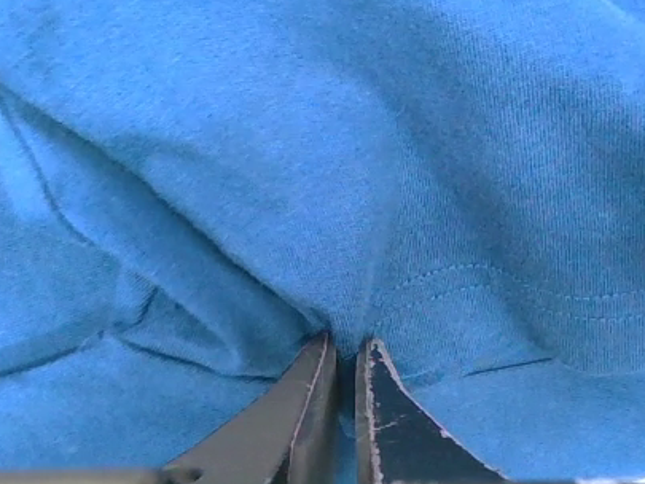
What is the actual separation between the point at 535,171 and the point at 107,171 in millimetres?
89

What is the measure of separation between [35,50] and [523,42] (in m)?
0.093

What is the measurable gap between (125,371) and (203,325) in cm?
1.9

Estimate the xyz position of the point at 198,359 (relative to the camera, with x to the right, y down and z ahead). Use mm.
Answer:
(-26, 25, 135)

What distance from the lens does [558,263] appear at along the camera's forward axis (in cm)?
13.7

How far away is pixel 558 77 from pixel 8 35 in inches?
4.14

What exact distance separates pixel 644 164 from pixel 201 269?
9.5cm

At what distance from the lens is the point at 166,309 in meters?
0.138

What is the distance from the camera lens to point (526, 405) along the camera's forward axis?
159 mm

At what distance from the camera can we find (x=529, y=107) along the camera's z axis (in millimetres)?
124

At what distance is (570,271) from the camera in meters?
0.137

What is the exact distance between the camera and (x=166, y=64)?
0.123 m

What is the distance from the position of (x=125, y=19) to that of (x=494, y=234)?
8.9 cm

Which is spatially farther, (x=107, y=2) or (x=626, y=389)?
(x=626, y=389)

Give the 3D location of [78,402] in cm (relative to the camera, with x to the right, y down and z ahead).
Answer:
(-5.2, 3.4, 13.7)

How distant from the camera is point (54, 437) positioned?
0.137 metres

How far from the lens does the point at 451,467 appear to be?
0.074 m

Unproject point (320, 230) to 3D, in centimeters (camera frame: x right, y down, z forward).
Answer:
(0.0, -0.3, 13.6)

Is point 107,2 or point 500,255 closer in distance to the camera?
point 107,2

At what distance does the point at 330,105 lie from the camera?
5.23 inches
